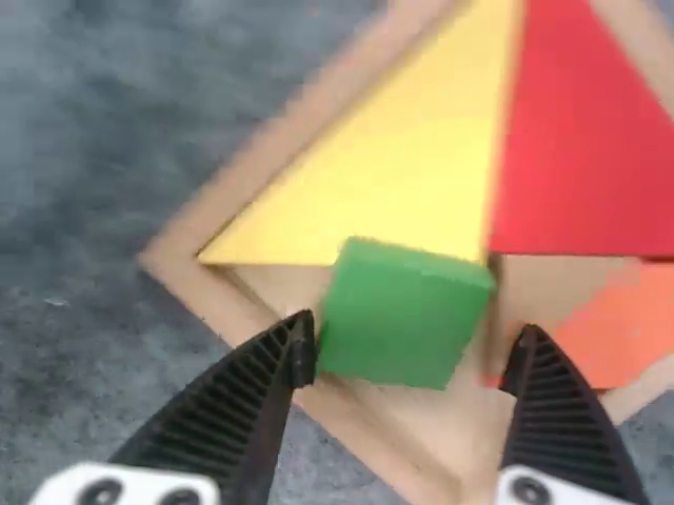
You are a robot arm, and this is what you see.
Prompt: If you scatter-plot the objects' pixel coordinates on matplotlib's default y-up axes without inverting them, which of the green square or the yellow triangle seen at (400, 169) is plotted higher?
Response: the green square

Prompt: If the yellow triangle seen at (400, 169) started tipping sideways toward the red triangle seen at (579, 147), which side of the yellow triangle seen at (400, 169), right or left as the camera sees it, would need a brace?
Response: right

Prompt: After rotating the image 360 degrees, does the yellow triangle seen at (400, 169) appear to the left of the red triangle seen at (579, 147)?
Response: yes

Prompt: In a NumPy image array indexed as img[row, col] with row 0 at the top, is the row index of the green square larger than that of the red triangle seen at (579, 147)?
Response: yes

